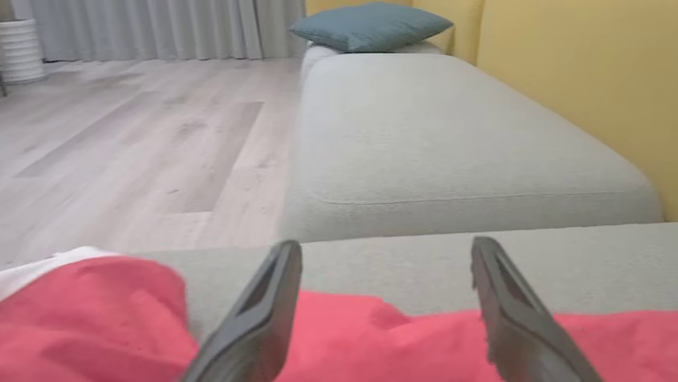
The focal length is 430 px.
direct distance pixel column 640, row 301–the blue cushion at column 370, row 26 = 148.5 cm
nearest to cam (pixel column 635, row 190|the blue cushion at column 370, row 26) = Pixel column 635, row 190
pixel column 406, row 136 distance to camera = 70.7 cm
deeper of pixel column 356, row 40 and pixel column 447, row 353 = Pixel column 356, row 40
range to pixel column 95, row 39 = 358.4 cm
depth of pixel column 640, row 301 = 29.7 cm
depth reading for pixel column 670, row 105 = 62.5 cm
